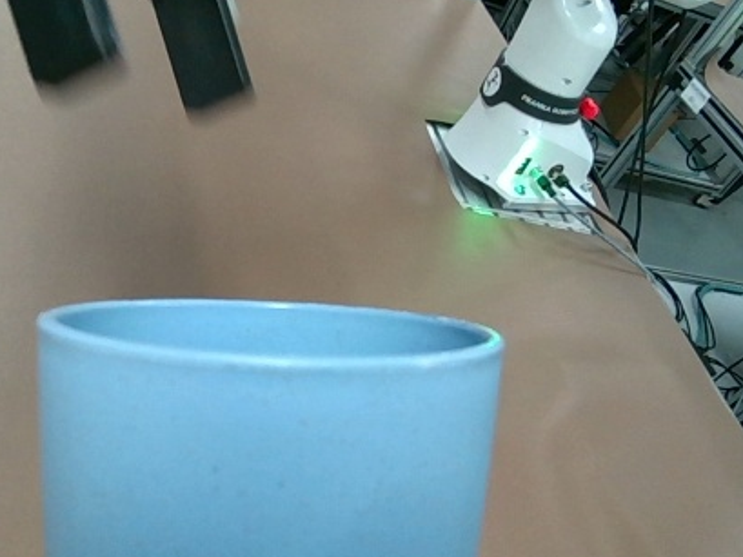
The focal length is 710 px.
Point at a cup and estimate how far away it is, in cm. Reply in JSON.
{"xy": [267, 467], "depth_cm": 8.9}
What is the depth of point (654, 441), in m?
0.707
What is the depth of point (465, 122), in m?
0.920
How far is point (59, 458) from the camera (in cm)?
10.2
